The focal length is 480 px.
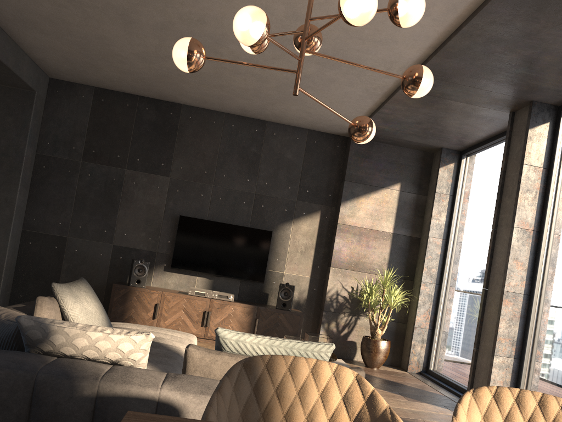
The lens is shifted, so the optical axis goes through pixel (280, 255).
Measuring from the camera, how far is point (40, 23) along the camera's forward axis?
187 inches

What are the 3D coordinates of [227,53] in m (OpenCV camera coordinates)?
(-0.52, -1.97, 4.74)

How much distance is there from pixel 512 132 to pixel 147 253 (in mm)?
4598

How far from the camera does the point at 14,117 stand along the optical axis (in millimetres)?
6058

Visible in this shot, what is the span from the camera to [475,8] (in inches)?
132

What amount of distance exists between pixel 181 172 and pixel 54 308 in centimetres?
404

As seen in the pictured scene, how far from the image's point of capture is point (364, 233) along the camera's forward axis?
6650mm

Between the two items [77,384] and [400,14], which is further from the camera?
[400,14]

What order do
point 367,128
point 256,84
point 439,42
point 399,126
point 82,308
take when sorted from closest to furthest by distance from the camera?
point 82,308 < point 367,128 < point 439,42 < point 256,84 < point 399,126

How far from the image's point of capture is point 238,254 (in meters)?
6.57

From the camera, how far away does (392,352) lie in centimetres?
668

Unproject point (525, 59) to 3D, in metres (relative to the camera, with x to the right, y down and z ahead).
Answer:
(1.92, -1.54, 3.81)

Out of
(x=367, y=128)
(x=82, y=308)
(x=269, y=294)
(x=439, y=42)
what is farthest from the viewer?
(x=269, y=294)

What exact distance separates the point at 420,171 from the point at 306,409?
5.98 meters

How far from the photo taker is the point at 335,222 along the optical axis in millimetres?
6758

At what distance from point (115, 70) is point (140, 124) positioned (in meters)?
0.91

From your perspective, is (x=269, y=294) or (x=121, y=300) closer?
(x=121, y=300)

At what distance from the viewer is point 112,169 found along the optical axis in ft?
21.2

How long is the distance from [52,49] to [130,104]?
49.4 inches

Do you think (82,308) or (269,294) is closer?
(82,308)

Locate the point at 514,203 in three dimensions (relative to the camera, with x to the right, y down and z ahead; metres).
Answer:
(2.22, -0.50, 4.62)

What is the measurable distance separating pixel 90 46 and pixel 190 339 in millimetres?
3327

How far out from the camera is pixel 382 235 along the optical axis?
6681 mm
